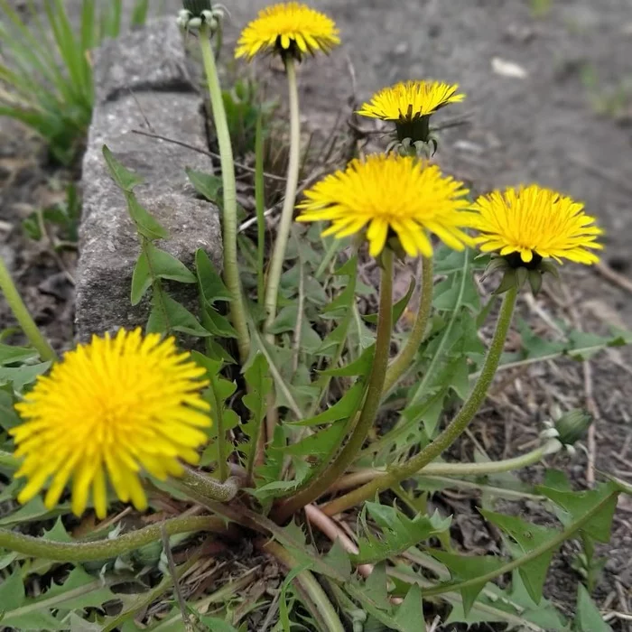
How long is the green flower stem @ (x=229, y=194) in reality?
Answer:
12.9 cm
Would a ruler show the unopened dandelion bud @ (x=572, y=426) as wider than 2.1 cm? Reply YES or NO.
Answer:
NO
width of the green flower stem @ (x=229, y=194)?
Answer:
0.4 cm
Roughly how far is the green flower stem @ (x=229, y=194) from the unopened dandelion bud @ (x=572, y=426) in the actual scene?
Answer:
15.1 cm
